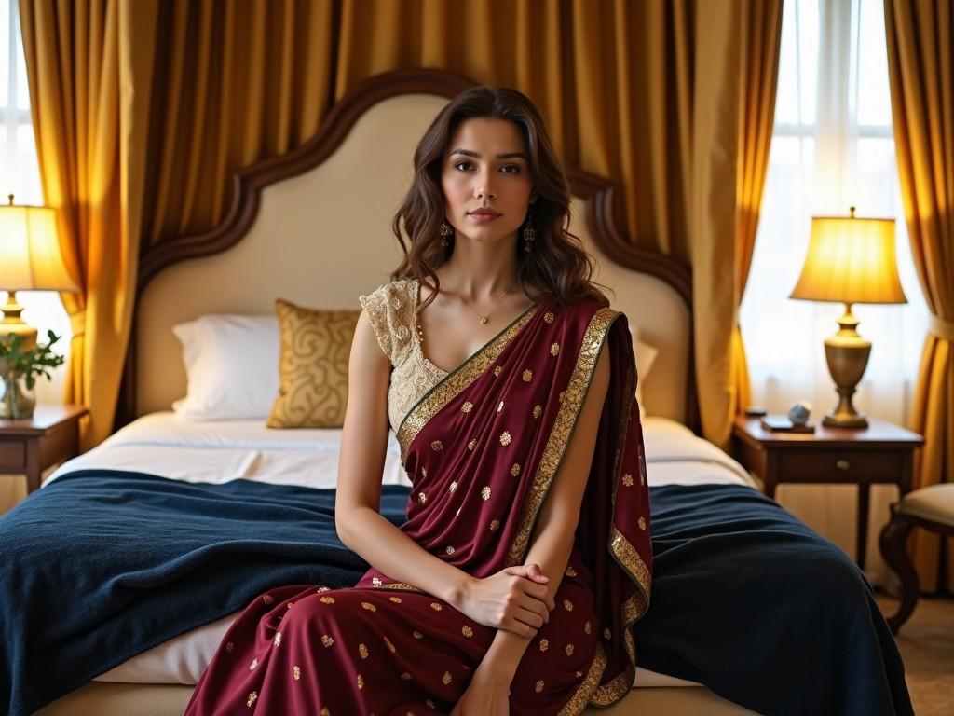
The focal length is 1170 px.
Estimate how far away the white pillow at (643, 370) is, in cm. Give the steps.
Opposite edges: (635, 328), (643, 420)
Real span ≈ 31.1 cm
Span in pixels = √((643 − 635)² + (420 − 328)²) = 92 px
Depth = focal length × real span / span in pixels = 1170 × 31.1 / 92 = 395.5 cm
